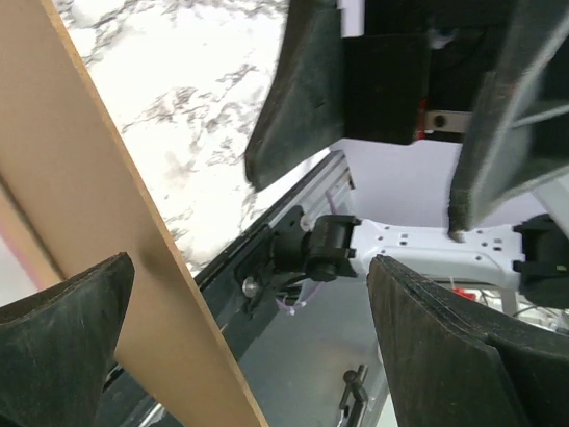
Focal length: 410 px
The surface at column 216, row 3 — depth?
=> ~57.1 cm
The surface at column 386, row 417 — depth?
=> ~95.1 cm
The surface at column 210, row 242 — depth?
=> ~53.8 cm
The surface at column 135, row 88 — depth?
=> ~45.3 cm
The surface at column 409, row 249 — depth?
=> ~50.6 cm
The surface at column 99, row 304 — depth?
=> ~11.6 cm
